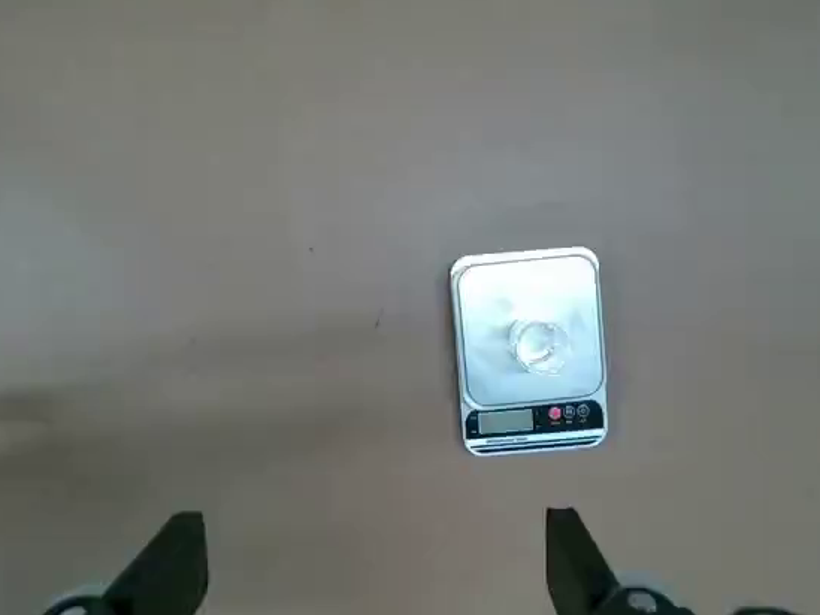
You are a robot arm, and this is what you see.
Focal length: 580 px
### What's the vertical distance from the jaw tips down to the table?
about 17.4 inches

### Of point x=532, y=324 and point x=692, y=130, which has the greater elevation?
point x=532, y=324

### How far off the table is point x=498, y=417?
about 0.7 inches

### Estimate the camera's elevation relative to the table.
about 23.3 inches

